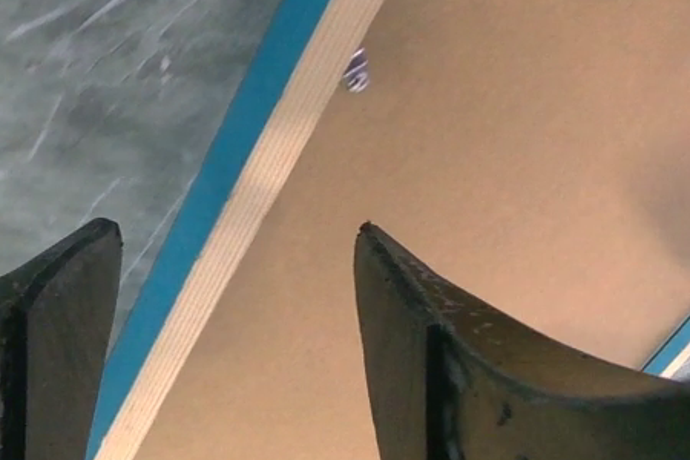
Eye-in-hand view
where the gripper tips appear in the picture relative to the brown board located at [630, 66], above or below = Below.
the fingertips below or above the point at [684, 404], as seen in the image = Above.
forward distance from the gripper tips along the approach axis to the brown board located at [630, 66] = 0.089 m.
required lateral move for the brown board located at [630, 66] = Right.
